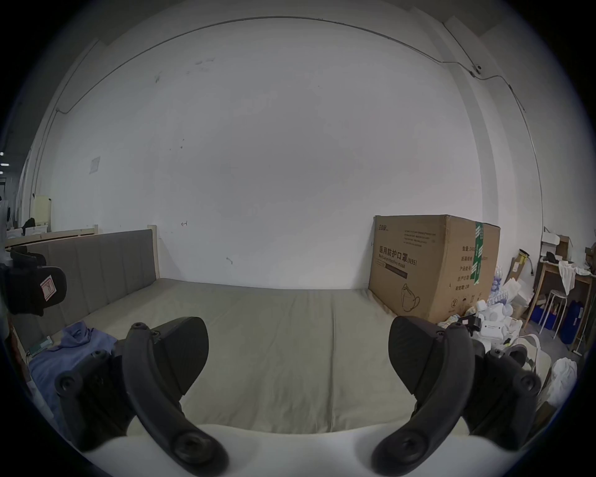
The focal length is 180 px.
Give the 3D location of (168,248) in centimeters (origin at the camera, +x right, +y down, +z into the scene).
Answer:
(-90.2, 6.5, 101.4)

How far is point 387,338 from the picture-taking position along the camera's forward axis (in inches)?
21.83

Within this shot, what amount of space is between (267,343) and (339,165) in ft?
3.330

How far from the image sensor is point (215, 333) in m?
0.544

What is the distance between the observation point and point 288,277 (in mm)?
1078

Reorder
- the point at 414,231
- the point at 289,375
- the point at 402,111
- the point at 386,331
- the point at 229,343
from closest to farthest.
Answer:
the point at 289,375, the point at 229,343, the point at 386,331, the point at 414,231, the point at 402,111

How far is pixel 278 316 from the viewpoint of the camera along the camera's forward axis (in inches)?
28.77

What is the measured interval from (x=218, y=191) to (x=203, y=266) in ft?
1.630

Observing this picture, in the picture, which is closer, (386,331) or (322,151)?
(386,331)

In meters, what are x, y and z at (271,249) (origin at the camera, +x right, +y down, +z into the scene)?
(-0.159, 0.062, 1.055)

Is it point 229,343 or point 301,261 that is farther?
point 301,261

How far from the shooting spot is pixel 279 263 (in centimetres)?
106.7

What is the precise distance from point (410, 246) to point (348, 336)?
19.21 inches

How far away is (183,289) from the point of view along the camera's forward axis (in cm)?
89.5

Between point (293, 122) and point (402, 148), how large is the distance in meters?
0.780

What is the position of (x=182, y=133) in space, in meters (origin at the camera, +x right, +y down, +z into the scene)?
(-0.821, -0.752, 0.933)

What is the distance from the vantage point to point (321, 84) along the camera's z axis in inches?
36.72

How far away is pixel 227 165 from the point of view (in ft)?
3.222

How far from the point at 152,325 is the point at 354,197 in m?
1.239

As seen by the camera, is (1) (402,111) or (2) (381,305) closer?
(2) (381,305)

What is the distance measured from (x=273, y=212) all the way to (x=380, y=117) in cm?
101.9

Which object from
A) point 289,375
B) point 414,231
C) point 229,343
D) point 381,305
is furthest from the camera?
point 381,305

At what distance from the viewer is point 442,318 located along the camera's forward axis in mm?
520
